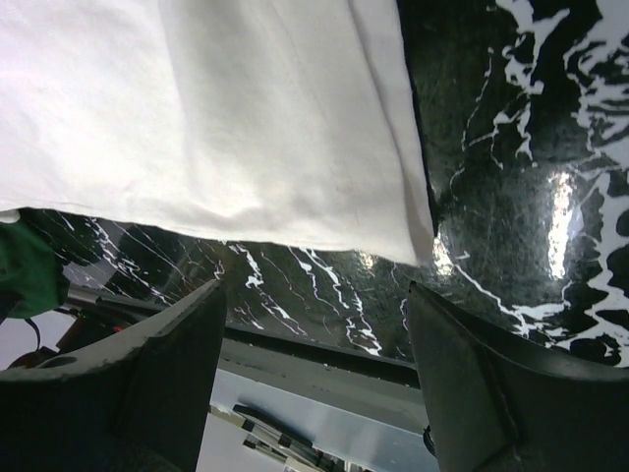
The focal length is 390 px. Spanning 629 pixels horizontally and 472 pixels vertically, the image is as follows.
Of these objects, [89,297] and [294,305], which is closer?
[294,305]

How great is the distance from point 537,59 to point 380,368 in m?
0.24

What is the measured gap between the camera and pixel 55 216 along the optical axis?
1.029ft

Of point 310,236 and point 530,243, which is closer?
point 530,243

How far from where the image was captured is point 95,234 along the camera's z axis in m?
0.31

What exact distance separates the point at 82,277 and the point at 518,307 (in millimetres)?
461

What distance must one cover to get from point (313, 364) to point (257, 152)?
24.4cm

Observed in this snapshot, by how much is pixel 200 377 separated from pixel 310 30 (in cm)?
10.4

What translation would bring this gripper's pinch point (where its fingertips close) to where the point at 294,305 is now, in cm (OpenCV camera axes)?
(-1.4, 2.4, 10.9)

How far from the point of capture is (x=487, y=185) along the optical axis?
0.397ft

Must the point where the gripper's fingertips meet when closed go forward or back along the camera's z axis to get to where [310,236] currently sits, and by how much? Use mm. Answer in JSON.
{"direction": "forward", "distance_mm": 23}

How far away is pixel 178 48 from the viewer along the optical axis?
4.89 inches

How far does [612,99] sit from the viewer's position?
0.290 feet

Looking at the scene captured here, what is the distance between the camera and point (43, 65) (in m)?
0.15

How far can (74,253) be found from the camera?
0.38 meters

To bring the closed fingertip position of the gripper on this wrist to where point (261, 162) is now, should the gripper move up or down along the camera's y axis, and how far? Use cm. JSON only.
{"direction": "up", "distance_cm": 5.0}

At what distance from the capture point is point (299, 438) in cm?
75.2

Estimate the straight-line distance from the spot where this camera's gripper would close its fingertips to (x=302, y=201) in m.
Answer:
0.04

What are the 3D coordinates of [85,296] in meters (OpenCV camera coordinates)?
(-0.324, 0.078, 0.530)

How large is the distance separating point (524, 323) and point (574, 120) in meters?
0.10

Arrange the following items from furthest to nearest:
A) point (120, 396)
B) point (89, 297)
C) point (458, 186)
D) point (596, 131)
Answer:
point (89, 297), point (458, 186), point (596, 131), point (120, 396)

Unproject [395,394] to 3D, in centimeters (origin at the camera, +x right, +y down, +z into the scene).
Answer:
(6.3, 12.7, 31.4)

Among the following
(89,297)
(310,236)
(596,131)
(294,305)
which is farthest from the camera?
(89,297)

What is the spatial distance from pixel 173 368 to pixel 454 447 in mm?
74

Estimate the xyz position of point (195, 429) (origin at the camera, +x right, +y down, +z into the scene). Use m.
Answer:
(-0.036, 0.055, 0.111)

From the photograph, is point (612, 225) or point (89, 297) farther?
point (89, 297)

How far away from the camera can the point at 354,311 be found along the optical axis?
0.23 metres
